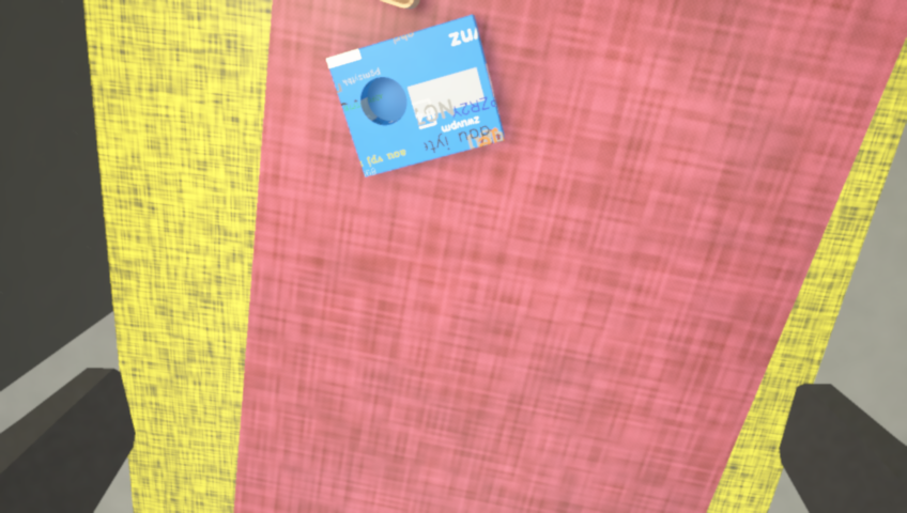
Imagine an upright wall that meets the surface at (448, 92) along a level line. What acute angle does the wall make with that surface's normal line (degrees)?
0°

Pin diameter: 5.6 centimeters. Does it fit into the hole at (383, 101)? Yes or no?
No

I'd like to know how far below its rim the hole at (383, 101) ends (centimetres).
1.9 centimeters

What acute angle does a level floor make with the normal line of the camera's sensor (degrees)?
69°

